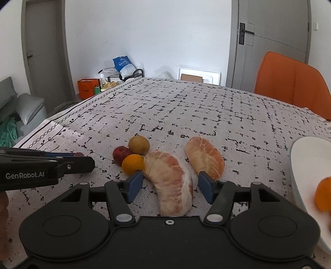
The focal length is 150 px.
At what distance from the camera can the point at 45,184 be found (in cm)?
8.2

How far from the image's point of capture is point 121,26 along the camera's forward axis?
5.093ft

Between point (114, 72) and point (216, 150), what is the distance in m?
1.99

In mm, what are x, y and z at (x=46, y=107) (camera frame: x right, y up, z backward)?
(-1943, 453, -1833)

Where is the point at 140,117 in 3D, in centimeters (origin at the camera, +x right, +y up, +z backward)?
(-5.3, 3.4, -26.9)

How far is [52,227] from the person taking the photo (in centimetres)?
3.9

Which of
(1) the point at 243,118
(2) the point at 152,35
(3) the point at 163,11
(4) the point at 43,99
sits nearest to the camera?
(1) the point at 243,118

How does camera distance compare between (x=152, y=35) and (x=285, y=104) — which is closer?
(x=285, y=104)

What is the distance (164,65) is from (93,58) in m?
1.21

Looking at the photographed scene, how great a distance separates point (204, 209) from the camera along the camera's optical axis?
13.6cm

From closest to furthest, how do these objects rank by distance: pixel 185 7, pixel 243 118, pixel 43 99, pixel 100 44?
pixel 243 118
pixel 43 99
pixel 185 7
pixel 100 44

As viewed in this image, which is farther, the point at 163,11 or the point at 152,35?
the point at 152,35

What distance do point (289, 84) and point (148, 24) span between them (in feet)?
5.32

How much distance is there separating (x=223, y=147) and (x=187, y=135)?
0.184 feet

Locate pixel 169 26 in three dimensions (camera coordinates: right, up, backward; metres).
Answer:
(-0.009, 1.216, -1.393)

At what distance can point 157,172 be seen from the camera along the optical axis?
153mm

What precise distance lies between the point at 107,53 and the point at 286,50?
222.8cm

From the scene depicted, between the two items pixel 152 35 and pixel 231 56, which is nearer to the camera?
pixel 231 56

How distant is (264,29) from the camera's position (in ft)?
3.36

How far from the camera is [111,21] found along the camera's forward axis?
5.025ft

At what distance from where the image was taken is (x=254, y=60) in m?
1.25

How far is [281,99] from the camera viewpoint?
54.9 cm

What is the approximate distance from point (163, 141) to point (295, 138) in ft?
0.82
